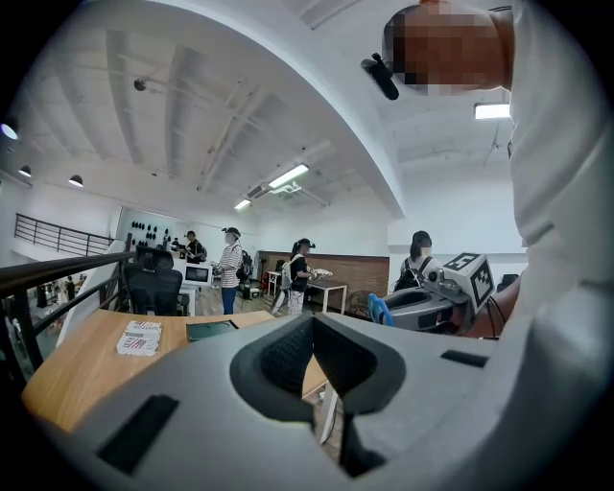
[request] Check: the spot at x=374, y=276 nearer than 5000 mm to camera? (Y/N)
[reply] Y
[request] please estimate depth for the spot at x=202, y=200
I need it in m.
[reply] Estimated at 4.679 m.
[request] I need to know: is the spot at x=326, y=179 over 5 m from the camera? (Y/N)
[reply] N
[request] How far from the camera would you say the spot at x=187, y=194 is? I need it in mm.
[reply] 4257 mm or so.
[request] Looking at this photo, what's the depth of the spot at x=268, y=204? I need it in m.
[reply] It's about 5.156 m away.
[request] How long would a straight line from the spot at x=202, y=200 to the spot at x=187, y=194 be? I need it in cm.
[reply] They're about 63.8 cm apart.
